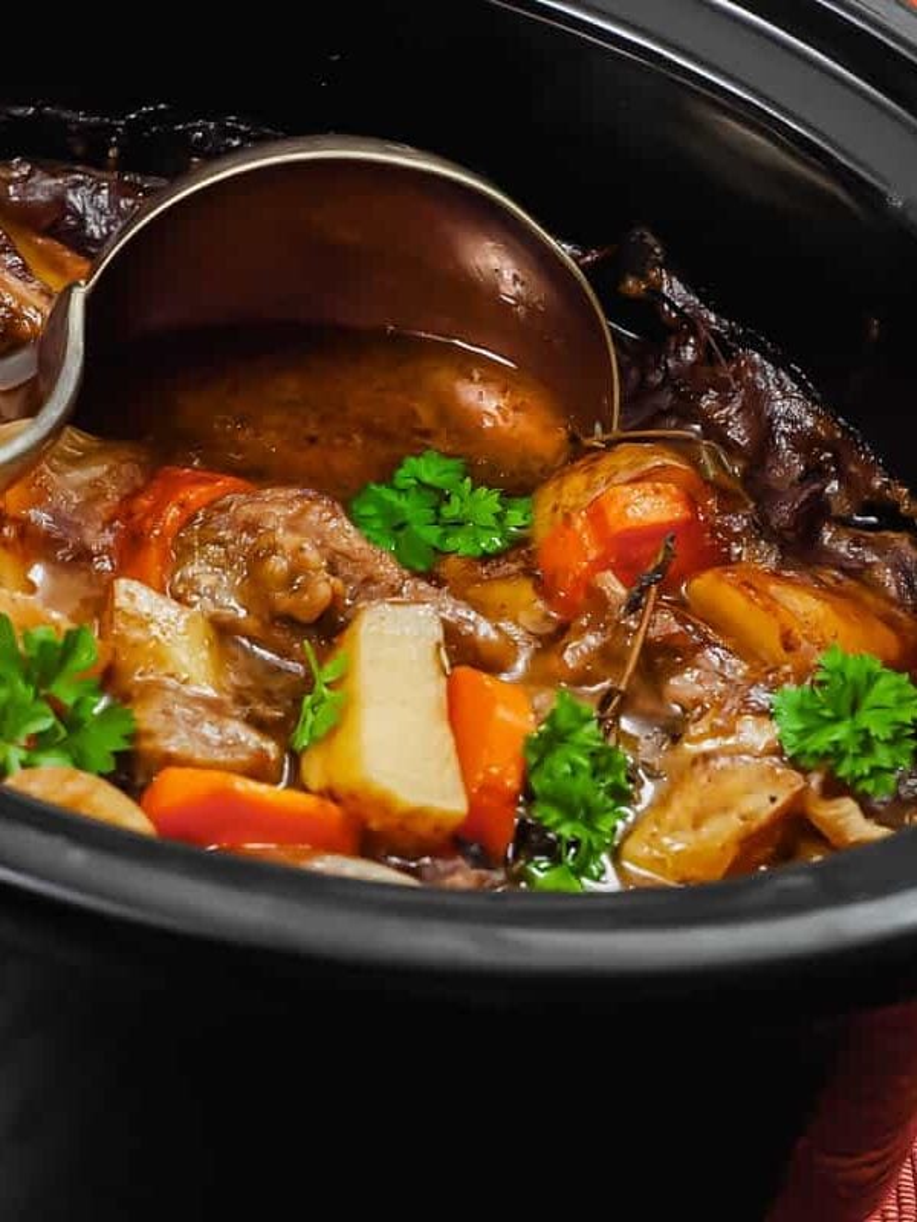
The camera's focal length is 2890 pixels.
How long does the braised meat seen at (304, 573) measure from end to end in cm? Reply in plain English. 6.4 centimeters or so.
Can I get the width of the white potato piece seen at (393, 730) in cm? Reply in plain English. Best guess: 2.5 centimeters.
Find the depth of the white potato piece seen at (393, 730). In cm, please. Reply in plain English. Close to 47.9 centimeters.
